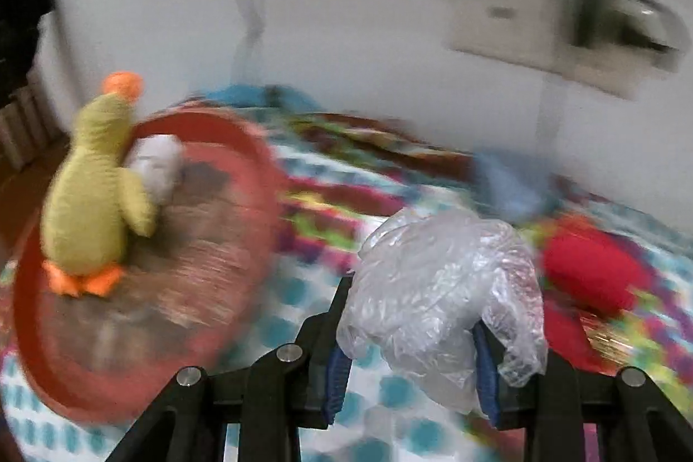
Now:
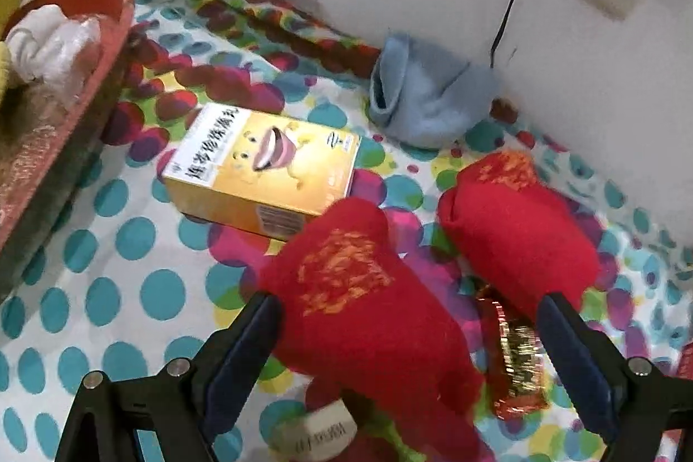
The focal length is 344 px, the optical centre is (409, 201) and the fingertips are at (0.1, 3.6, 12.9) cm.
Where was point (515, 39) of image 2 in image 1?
[557, 128]
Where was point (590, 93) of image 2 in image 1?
[617, 155]
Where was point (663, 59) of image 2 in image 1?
[664, 118]
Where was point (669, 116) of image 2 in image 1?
[676, 155]
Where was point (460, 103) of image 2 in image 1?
[531, 185]
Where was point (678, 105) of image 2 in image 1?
[681, 146]
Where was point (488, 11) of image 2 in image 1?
[534, 111]
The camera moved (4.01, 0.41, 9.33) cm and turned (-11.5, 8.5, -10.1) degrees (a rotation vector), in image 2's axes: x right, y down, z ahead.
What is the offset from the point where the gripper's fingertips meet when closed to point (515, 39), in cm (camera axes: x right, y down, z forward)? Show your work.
Same point in image 1: (557, 128)
Lens distortion: too large to triangulate
Depth by eye: about 20.9 cm
Right of the camera: about 7.3 cm
Down from the camera: about -11.1 cm
From the fingertips = (right, down, depth) - fingertips = (7.3, -11.1, 20.9) - (0.1, 3.6, 12.9) = (7.2, -14.7, 8.0) cm
Would the fingertips close on that exact spot? no
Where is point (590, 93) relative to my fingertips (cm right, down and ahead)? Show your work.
Same point in image 1: (617, 155)
Lens distortion: too large to triangulate
Depth by eye: about 21.1 cm
Right of the camera: about 12.8 cm
Down from the camera: about -7.6 cm
From the fingertips = (right, down, depth) - fingertips = (12.8, -7.6, 21.1) - (0.1, 3.6, 12.9) = (12.7, -11.2, 8.2) cm
Would the fingertips close on that exact spot? no
